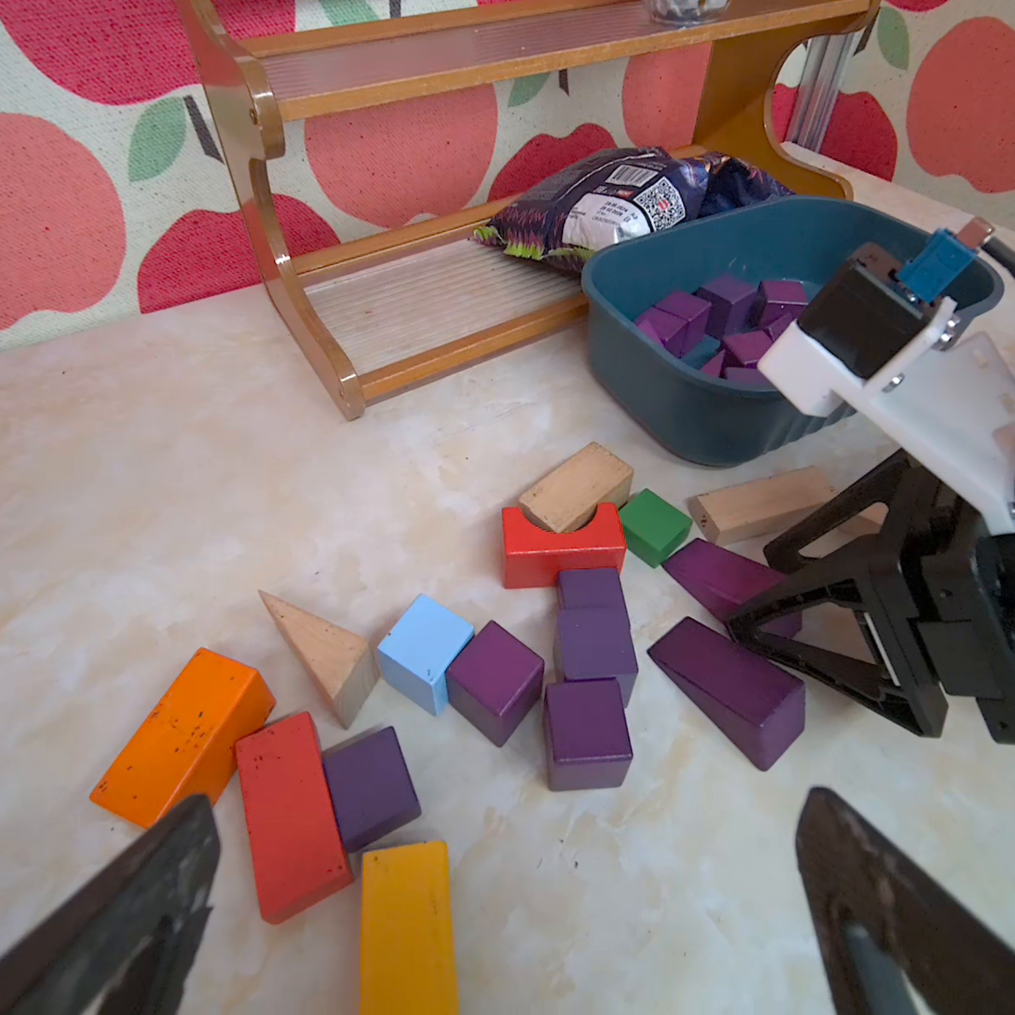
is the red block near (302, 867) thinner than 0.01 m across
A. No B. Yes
A. No
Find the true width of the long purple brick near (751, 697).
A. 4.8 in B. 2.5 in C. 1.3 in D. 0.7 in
C. 1.3 in
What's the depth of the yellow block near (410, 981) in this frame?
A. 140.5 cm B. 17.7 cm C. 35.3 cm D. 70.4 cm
B. 17.7 cm
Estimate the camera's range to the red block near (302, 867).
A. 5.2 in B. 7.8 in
B. 7.8 in
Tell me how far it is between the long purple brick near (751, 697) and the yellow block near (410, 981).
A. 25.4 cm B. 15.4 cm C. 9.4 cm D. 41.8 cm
B. 15.4 cm
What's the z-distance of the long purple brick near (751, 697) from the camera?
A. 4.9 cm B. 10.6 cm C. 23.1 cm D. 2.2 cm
C. 23.1 cm
